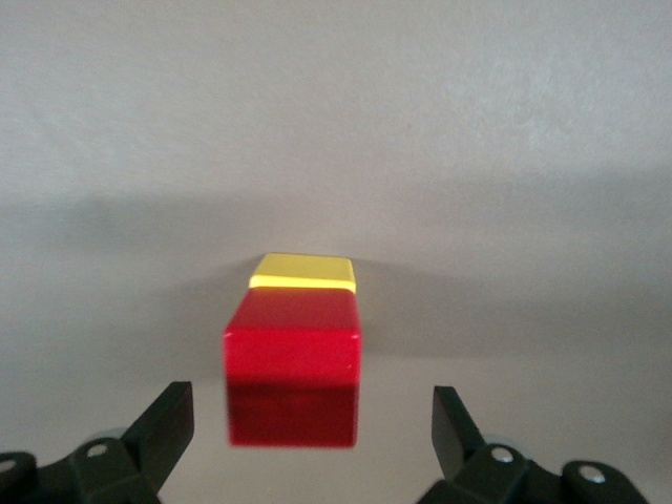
How much is the width of the red cube at pixel (292,356) in meters? -> approx. 0.05 m
Which is closest to the camera between the red cube at pixel (292,356) and the yellow cube at pixel (303,270)? -> the red cube
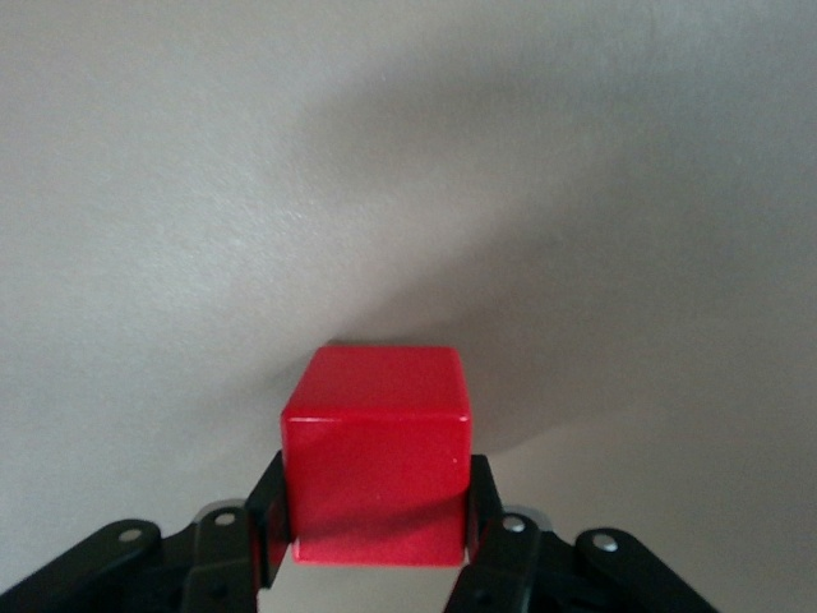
How much is the width of the red block in meters? -> approx. 0.05 m
